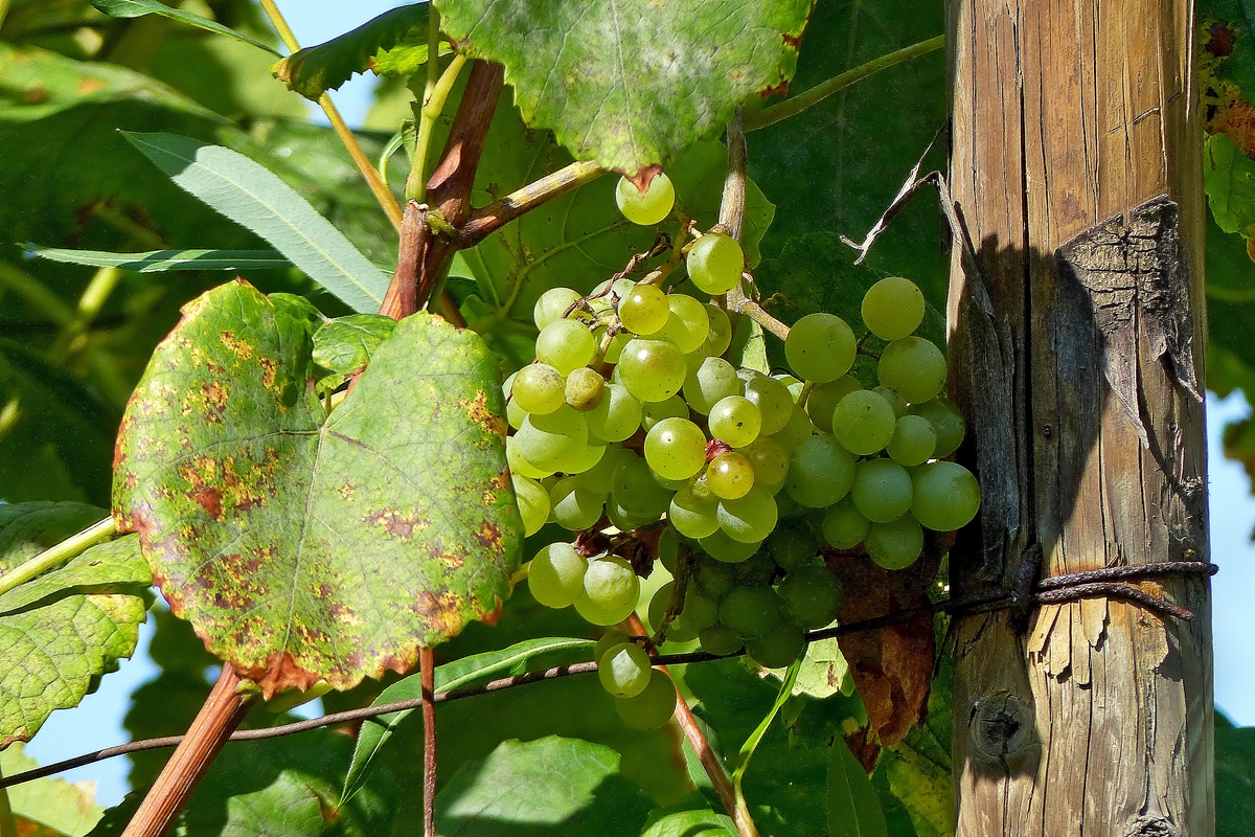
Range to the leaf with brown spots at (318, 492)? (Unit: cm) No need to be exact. approx. 34 cm
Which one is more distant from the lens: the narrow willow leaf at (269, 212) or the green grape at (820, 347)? the narrow willow leaf
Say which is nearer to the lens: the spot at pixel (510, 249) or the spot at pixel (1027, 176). the spot at pixel (1027, 176)
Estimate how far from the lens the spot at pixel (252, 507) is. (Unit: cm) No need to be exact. approx. 33 cm
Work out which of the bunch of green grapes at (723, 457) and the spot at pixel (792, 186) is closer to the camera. the bunch of green grapes at (723, 457)
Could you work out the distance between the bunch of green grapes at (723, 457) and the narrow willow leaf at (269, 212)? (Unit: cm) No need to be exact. approx. 17 cm
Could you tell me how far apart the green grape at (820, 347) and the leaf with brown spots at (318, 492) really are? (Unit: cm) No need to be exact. approx. 11 cm
